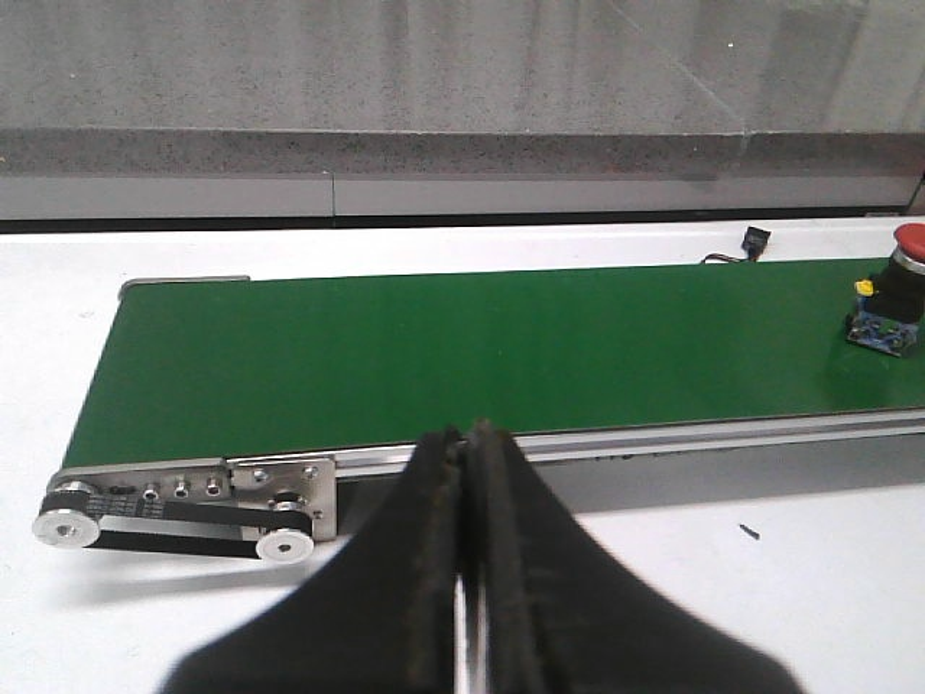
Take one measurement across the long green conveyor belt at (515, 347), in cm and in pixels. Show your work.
Physical size ≈ 45.5 cm
Endpoints: (95, 376), (841, 326)
Size in the image = √((841 − 95)² + (376 − 326)²) = 748 px
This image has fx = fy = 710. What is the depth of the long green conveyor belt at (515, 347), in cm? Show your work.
Distance from the camera = focal length × physical size ÷ size in the image = 710 × 45.5 ÷ 748 = 43.2 cm
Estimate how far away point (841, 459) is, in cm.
47.8
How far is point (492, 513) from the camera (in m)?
0.085
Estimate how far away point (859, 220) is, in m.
0.736
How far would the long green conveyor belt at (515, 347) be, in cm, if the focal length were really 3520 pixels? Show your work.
Distance from the camera = focal length × physical size ÷ size in the image = 3520 × 45.5 ÷ 748 = 214.1 cm
